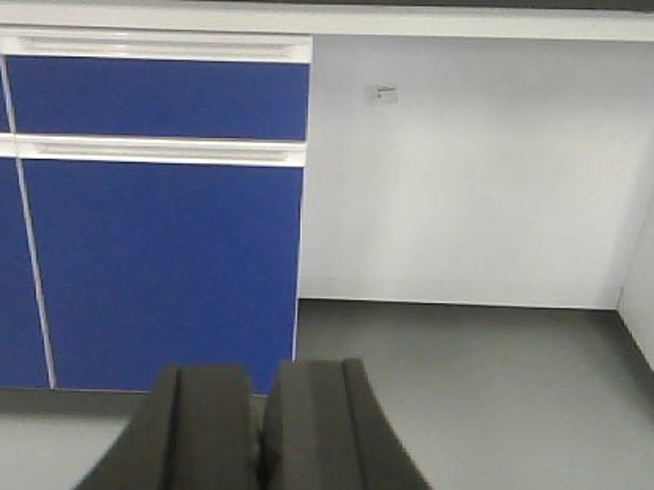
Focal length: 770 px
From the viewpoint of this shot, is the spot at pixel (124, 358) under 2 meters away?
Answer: Yes
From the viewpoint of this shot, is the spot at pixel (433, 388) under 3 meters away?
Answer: Yes
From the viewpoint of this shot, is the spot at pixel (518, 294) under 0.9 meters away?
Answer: No
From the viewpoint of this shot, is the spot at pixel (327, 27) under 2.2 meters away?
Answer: Yes
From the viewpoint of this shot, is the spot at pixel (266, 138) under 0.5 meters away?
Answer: No
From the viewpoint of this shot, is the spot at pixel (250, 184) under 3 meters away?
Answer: Yes
